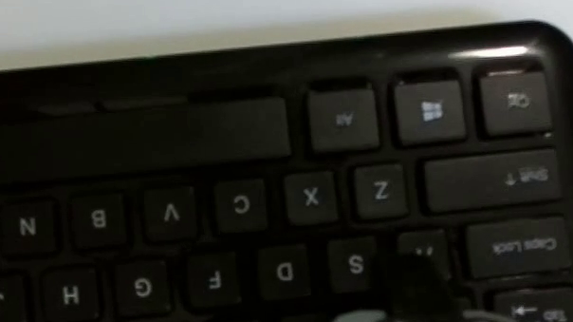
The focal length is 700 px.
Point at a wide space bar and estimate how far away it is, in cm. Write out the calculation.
Position in the image: (175, 138)
Opposite edges: (74, 116), (80, 177)
Apparent size = √((80 − 74)² + (177 − 116)²) = 61 px
Real size ≈ 1.7 cm
Distance from the camera = focal length × real size ÷ apparent size = 700 × 1.7 ÷ 61 = 19.5 cm
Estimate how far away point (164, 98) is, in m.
0.191
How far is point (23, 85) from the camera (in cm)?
19.0
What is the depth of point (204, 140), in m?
0.187
